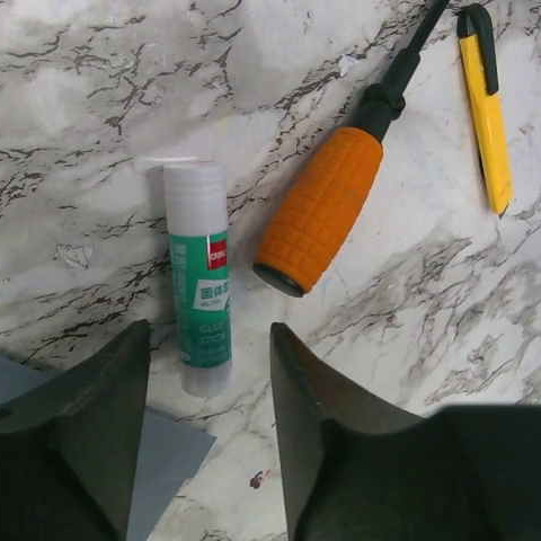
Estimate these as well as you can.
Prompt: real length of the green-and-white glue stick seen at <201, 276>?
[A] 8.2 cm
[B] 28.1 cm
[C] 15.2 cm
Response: A

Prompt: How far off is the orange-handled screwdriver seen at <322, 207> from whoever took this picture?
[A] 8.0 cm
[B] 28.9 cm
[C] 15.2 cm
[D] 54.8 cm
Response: C

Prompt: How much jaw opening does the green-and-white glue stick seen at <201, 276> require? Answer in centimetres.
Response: 1.8 cm

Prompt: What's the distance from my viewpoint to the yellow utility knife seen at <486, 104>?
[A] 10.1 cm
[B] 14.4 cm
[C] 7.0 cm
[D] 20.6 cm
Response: D

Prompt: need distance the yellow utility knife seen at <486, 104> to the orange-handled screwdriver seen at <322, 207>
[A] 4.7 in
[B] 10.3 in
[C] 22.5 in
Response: A

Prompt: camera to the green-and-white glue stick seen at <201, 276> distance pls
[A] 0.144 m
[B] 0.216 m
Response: A

